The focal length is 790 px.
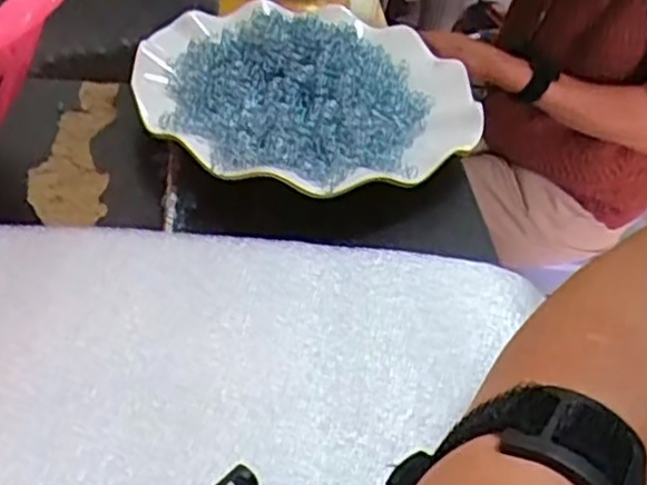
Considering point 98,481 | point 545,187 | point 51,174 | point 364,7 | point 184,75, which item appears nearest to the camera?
point 98,481

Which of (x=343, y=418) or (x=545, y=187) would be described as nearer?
(x=343, y=418)

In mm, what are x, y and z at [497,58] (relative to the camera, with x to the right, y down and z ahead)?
(205, -217, 921)

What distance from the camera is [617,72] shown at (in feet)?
2.875

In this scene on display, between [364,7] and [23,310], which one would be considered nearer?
[23,310]

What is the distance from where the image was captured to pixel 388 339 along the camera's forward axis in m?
0.311

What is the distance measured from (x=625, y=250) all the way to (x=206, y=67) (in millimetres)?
245

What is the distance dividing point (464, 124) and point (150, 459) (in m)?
0.251

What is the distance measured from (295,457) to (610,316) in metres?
0.115

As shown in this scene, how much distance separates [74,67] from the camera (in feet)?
2.880

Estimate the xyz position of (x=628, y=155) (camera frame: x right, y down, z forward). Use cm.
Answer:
(36.2, -10.4, 92.9)

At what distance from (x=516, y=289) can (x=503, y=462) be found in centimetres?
16.5

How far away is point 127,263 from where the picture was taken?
324mm

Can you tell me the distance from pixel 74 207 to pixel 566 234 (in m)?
0.802

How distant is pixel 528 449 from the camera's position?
0.186 m

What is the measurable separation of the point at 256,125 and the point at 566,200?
29.23 inches

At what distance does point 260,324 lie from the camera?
30.9 centimetres

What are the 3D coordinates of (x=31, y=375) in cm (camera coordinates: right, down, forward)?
(-10.3, 4.7, 27.9)

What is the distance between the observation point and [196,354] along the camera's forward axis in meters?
0.296

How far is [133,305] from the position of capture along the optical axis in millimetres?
308

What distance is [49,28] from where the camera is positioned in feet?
2.779

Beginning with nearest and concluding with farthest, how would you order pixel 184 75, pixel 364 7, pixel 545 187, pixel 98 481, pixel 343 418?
pixel 98 481 → pixel 343 418 → pixel 184 75 → pixel 545 187 → pixel 364 7

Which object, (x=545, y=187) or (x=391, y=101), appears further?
(x=545, y=187)
